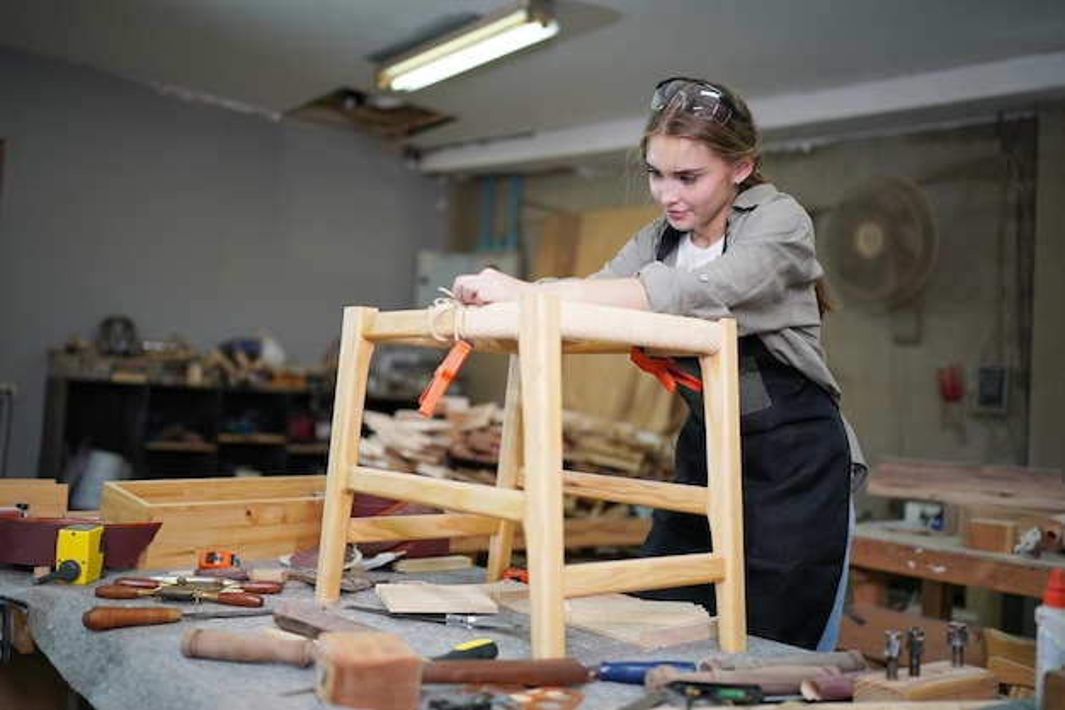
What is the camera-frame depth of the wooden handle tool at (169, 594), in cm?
172.1
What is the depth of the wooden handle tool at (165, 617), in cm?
151.9
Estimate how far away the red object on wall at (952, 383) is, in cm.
604.3
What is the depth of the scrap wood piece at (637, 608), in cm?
165.8
